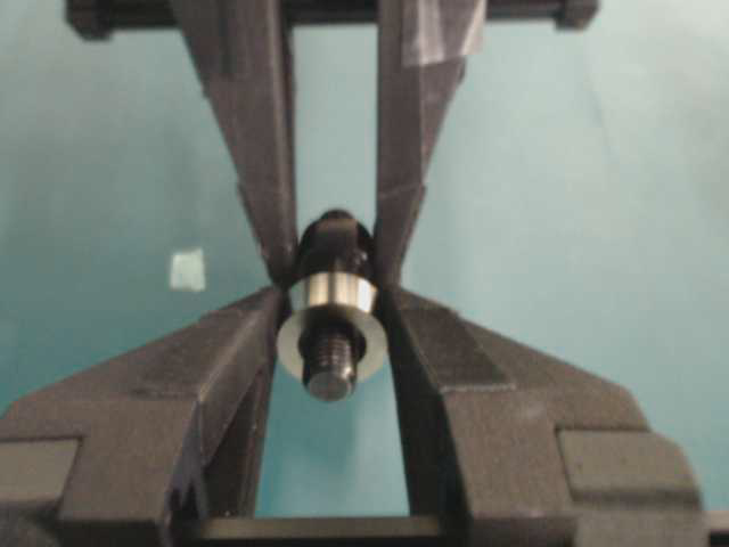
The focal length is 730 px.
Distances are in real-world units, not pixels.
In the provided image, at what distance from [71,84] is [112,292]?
9.7cm

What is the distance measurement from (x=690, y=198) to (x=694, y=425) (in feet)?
0.352

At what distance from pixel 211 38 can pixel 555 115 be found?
0.200m

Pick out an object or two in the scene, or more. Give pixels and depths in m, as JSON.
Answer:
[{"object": "washer", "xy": [289, 344], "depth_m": 0.159}]

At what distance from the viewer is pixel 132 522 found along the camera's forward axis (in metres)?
0.066

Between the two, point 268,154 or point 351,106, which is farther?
point 351,106

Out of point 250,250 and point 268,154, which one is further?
point 250,250

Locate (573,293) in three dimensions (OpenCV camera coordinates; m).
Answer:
(0.077, 0.009, 0.252)

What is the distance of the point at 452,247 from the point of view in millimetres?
255

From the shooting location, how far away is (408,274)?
24.5 centimetres

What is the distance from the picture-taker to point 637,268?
0.265m

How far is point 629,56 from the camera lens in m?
0.351

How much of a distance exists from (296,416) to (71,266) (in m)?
0.085

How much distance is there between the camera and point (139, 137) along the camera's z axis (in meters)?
0.262

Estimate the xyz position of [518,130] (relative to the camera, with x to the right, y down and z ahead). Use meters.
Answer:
(0.070, -0.058, 0.303)

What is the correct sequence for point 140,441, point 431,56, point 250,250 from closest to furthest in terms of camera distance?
point 140,441
point 431,56
point 250,250

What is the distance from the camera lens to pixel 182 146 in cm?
26.4

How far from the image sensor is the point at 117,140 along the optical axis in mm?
259
